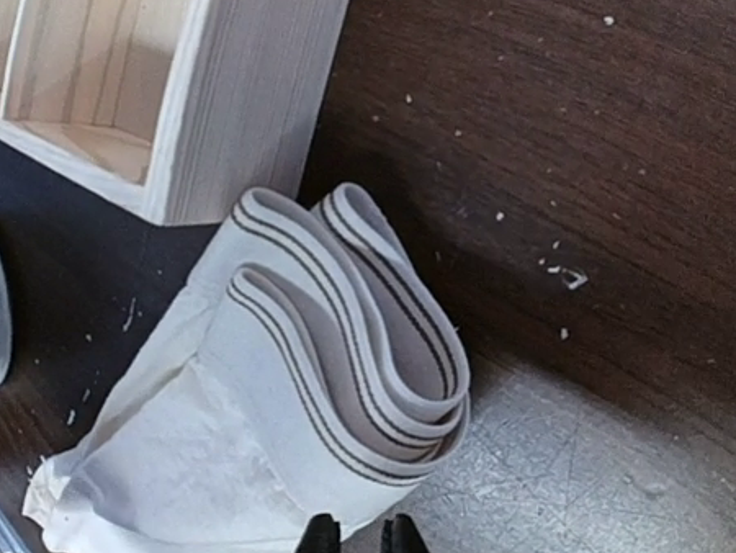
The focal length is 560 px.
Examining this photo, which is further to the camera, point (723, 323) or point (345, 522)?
point (345, 522)

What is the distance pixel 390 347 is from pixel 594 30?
8.5 cm

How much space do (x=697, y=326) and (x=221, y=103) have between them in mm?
116

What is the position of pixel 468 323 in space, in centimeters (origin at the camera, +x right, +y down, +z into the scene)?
(2.5, 1.2, 13.5)

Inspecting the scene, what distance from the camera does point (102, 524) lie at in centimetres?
19.1

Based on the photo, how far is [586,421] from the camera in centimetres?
12.3

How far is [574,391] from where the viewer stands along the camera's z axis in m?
0.124

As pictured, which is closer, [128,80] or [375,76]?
[375,76]

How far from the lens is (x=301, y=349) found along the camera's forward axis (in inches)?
4.86

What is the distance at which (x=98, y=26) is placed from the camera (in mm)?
164

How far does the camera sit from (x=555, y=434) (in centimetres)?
12.7

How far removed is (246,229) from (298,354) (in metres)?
0.031

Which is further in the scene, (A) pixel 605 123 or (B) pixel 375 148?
(B) pixel 375 148

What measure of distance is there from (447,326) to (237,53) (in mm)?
77

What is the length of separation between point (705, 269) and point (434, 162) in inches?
2.72

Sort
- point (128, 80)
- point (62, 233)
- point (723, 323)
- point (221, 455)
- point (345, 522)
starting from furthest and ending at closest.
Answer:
1. point (62, 233)
2. point (128, 80)
3. point (221, 455)
4. point (345, 522)
5. point (723, 323)

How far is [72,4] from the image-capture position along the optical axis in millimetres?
151

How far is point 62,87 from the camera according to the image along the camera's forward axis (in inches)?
6.37

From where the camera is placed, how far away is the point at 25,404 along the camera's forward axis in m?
0.259

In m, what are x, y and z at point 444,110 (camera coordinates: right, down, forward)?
(0.019, -0.040, 0.131)

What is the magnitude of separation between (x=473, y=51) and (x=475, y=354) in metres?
0.074

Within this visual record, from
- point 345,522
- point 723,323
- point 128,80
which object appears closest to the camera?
point 723,323

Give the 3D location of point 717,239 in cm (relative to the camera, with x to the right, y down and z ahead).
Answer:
(7.6, -0.7, 10.4)
